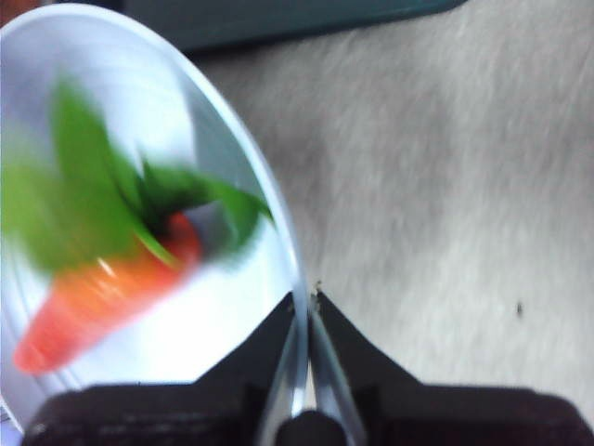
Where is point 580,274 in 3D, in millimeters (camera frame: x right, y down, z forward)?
(111, 21, 169)

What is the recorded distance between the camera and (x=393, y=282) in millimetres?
201

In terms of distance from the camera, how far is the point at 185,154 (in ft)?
0.52

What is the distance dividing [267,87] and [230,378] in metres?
0.17

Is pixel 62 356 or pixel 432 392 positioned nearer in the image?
pixel 432 392

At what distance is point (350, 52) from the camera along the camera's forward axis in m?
0.20

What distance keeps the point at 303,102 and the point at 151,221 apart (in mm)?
99

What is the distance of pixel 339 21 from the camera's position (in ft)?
0.65

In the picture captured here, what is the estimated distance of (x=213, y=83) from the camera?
0.24 metres

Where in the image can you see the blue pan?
(279,242)

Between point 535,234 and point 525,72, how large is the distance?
6.7 cm

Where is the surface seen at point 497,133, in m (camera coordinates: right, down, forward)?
(0.082, -0.038, 0.179)

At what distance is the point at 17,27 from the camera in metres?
0.15

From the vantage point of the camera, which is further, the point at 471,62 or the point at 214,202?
the point at 471,62

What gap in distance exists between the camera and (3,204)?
0.17 meters

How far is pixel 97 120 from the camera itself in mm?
167

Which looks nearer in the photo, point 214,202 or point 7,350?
point 214,202

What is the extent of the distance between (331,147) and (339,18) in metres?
0.06
